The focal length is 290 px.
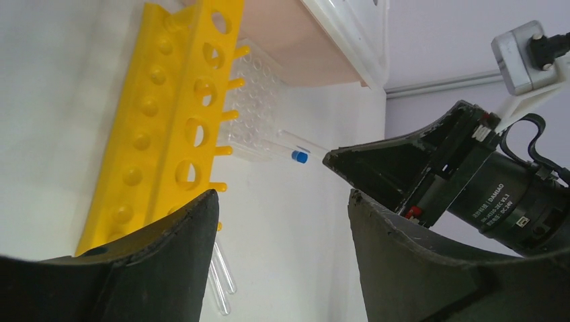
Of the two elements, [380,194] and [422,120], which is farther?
[422,120]

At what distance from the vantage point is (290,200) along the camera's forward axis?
1.512 feet

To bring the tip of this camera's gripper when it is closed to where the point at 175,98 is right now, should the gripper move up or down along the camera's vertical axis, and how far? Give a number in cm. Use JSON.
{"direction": "up", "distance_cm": 6.2}

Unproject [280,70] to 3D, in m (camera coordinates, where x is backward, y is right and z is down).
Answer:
(-0.402, -0.008, -0.128)

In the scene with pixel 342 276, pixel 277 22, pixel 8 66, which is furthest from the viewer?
pixel 342 276

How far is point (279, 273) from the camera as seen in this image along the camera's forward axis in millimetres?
430

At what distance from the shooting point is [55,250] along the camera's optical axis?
20.8 cm

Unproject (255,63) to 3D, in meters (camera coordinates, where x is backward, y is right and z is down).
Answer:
(-0.388, -0.041, -0.133)

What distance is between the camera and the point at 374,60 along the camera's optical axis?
35.5 centimetres

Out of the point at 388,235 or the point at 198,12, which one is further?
the point at 198,12

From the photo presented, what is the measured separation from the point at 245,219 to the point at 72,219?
193 millimetres

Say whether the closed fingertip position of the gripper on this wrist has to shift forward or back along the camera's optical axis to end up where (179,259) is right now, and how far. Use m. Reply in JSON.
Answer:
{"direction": "back", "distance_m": 0.056}

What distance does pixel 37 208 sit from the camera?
201mm

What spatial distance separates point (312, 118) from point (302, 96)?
0.154ft

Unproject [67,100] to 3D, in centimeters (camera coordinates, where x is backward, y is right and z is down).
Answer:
(-21.8, -16.7, -4.7)

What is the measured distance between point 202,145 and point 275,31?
0.170m

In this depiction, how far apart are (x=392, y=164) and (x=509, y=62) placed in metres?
0.099

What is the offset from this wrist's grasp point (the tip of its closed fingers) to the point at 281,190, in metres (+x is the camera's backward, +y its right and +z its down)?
(-0.292, -0.006, 0.025)

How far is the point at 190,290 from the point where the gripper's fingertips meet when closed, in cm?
6.3

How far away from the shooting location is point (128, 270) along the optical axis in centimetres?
6.4

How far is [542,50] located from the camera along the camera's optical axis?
16.8 cm

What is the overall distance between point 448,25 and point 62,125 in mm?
759

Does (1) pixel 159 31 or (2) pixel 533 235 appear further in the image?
(1) pixel 159 31

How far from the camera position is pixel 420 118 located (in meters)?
0.906

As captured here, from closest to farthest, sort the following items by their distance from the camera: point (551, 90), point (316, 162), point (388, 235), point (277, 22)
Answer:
point (388, 235), point (551, 90), point (277, 22), point (316, 162)

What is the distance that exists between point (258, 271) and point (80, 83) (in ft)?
0.968

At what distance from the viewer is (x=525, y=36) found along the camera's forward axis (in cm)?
17.4
